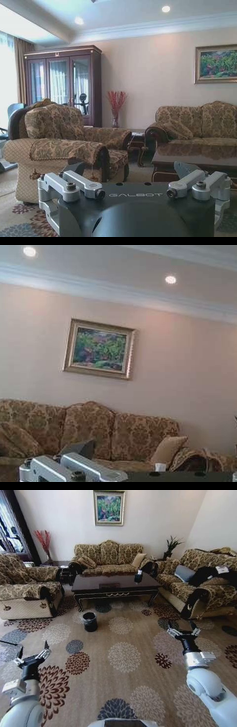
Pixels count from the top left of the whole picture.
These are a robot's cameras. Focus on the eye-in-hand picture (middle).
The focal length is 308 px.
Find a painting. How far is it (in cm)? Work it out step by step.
Location: (100, 349)
Endpoints: (67, 345), (132, 353)
Size in the image = sqrt((132 - 67)**2 + (353 - 345)**2) = 65 px
True size ~ 75.7 cm
Depth = focal length * true size / size in the image = 308 * 75.7 / 65 = 358.7 cm
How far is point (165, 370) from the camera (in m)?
3.79
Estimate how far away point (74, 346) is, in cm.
357.0
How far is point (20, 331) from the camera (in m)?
3.46
